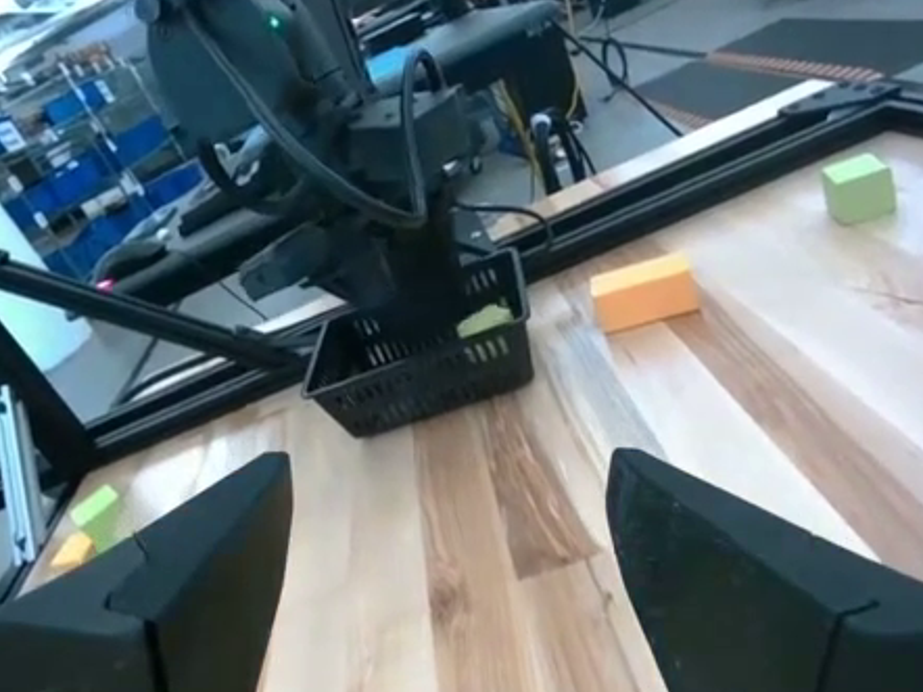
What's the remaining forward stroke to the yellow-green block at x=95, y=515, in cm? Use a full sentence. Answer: The approach depth from the fingertips to the yellow-green block at x=95, y=515 is about 25.9 centimetres.
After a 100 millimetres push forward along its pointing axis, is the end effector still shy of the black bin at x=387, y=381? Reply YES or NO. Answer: YES
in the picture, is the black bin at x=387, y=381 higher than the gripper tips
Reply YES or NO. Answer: YES.
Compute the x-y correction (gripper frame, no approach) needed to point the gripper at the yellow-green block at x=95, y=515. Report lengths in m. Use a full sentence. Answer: In the gripper's own frame, pointing the fingers straight at the yellow-green block at x=95, y=515 calls for a shift of 0.193 metres to the left and 0.175 metres down.
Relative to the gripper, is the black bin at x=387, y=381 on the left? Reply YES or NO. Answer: YES
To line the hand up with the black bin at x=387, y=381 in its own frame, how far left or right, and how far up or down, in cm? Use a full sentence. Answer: The sideways and vertical offset from the gripper's axis to the black bin at x=387, y=381 is 1.3 centimetres to the left and 10.2 centimetres down.
